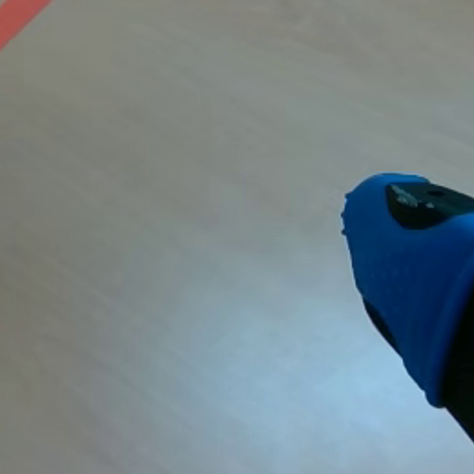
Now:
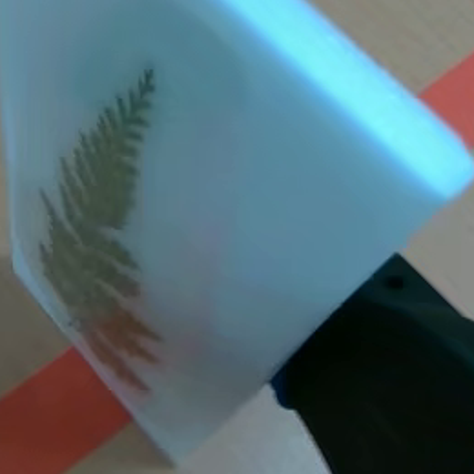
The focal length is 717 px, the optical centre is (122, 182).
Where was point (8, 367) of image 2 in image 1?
out of view
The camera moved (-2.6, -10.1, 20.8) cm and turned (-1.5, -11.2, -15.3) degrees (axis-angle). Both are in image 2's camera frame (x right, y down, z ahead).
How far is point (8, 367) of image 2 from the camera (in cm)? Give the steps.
Match in image 1: out of view, so can't triangulate
Depth by eye ≈ 15.9 cm
